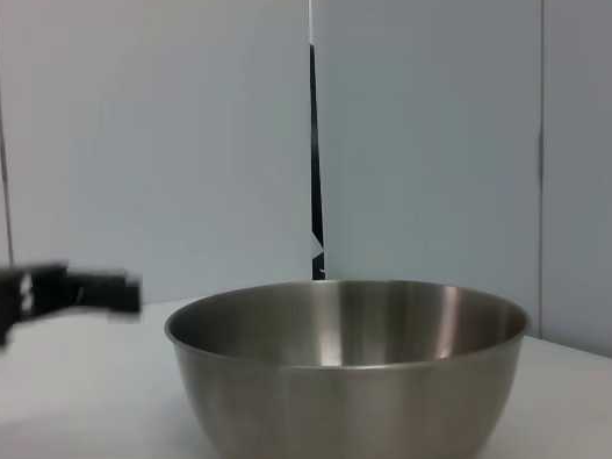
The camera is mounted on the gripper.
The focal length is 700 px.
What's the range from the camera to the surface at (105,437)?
0.53 m, roughly.
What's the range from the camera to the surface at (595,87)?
0.65 m, roughly.
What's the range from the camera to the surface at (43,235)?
0.87 m, roughly.
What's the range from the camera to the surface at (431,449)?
0.39 m, roughly.
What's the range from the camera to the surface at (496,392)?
0.41 m, roughly.
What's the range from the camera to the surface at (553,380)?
0.61 m, roughly.
